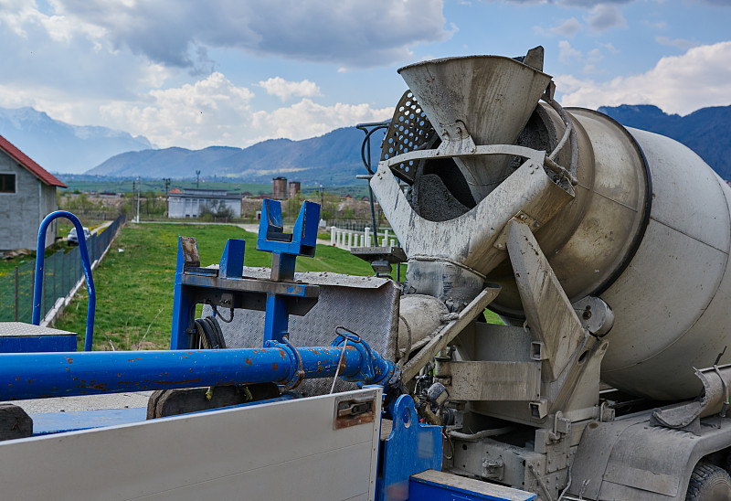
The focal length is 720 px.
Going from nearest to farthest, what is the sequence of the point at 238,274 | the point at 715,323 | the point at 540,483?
the point at 238,274 < the point at 540,483 < the point at 715,323

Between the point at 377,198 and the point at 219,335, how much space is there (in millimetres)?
2761

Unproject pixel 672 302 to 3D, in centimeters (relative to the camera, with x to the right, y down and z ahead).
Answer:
(247, 41, 580)

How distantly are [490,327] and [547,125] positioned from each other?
1613 mm

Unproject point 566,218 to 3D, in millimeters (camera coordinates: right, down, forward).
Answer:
(1514, -244, 5430)

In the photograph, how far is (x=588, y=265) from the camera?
18.5ft

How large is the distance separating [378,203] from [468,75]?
1482 millimetres

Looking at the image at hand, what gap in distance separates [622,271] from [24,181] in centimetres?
2809

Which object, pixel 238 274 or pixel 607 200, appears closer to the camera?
pixel 238 274

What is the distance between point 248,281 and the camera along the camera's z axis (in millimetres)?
3275

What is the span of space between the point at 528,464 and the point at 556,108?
2693mm

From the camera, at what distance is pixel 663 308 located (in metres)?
5.79

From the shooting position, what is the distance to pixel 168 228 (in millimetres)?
50719

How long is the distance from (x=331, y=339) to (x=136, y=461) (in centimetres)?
233

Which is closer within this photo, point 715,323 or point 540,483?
point 540,483

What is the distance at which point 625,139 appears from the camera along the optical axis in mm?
6062

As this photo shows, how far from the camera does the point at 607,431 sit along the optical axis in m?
5.45

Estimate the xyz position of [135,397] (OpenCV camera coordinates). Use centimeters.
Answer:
(-133, 85, 418)

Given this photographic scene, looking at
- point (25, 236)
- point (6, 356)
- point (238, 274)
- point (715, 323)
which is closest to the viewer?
point (6, 356)

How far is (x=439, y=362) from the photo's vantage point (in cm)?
502

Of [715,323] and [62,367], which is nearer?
[62,367]

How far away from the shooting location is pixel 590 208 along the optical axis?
5.54 m

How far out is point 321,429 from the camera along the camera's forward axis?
8.63ft
